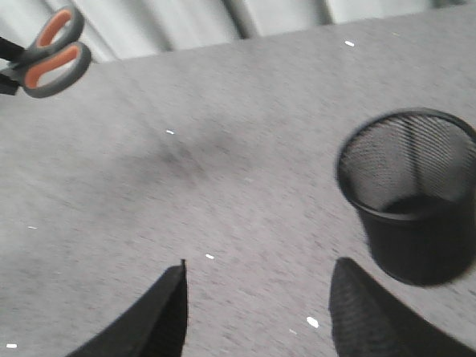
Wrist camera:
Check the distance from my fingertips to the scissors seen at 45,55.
29.8 centimeters
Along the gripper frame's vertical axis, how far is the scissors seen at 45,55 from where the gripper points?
up 5.6 centimeters
